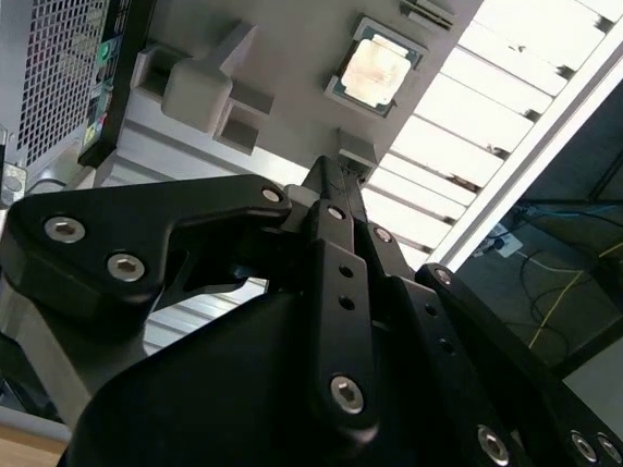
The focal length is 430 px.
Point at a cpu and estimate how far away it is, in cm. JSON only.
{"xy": [374, 65], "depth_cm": 32.1}
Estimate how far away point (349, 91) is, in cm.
33.4
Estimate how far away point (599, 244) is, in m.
1.39
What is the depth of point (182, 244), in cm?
9.3
